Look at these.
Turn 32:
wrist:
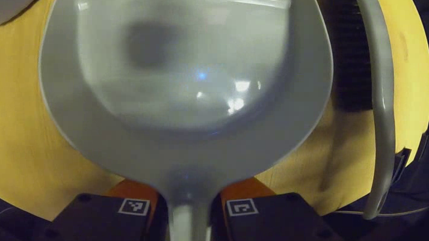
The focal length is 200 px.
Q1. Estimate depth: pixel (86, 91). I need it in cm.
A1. 12.7 cm

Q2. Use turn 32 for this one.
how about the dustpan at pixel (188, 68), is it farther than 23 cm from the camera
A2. no

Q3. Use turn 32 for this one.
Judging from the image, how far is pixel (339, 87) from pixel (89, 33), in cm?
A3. 25.4 cm

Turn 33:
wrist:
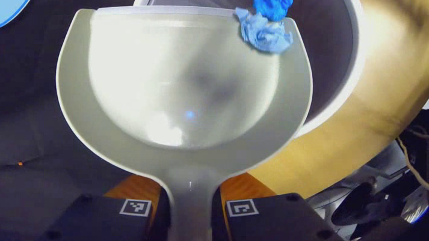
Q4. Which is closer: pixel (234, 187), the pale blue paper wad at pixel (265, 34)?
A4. pixel (234, 187)

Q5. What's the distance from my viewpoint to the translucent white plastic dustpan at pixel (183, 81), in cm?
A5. 14.5 cm

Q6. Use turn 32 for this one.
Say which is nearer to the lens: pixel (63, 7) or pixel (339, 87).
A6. pixel (63, 7)

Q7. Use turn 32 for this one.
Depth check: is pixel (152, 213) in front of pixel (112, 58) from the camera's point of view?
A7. yes

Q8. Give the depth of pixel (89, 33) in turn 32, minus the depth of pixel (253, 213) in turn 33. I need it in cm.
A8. 4.0 cm

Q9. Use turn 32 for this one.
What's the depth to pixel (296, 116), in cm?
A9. 13.4 cm

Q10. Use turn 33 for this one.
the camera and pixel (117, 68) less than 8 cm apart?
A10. no

